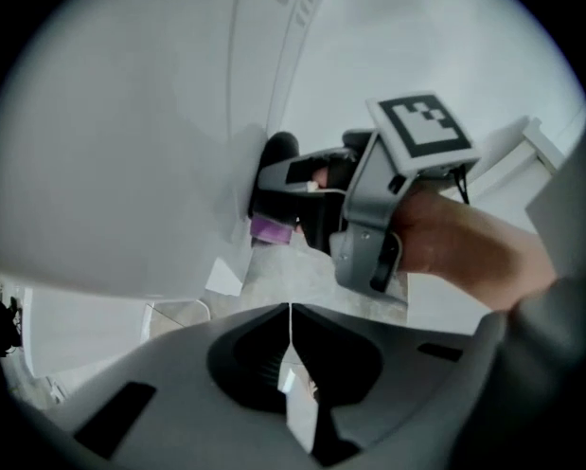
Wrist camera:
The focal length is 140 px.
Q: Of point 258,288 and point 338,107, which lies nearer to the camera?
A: Point 338,107
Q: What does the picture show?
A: A fisheye view past a gripper's dark fingers shows a person's arm at a second, grey and black gripper beside a large white surface.
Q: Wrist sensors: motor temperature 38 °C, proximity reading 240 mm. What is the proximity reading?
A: 240 mm
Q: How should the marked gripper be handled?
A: Keep fingers clear of its jaws
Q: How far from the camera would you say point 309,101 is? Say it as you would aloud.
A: Twenty-eight centimetres
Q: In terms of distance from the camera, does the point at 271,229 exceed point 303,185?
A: Yes
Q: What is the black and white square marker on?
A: The other gripper
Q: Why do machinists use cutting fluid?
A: It cools and lubricates the cutting tool and the workpiece.
